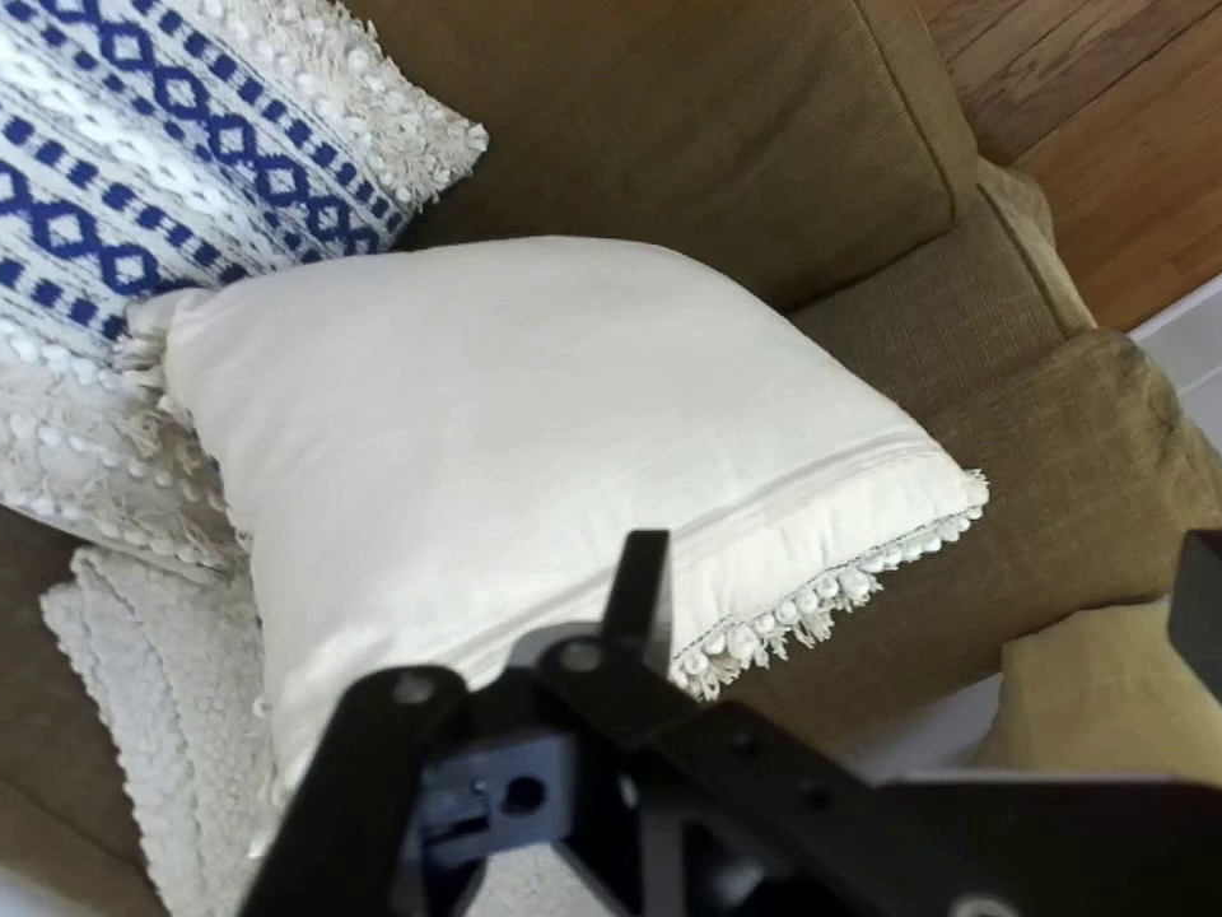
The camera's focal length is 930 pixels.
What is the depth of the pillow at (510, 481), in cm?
59.2
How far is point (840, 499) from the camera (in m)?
0.599
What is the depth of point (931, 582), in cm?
72.6
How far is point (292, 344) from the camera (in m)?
0.582
